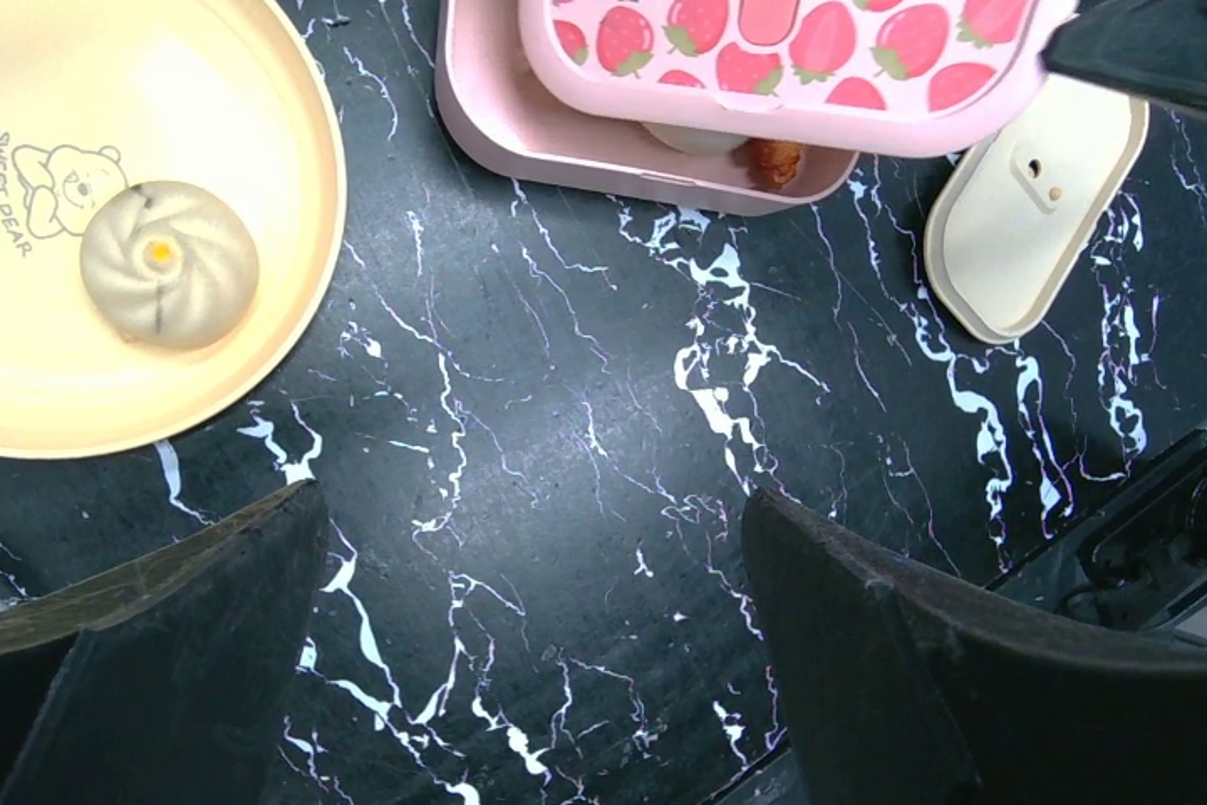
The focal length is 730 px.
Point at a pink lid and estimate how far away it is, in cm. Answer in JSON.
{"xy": [884, 76], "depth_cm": 24.7}
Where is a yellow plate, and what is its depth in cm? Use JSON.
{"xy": [31, 104], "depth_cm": 26.1}
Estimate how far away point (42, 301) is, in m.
0.264
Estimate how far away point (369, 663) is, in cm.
31.7
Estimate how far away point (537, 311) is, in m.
0.328
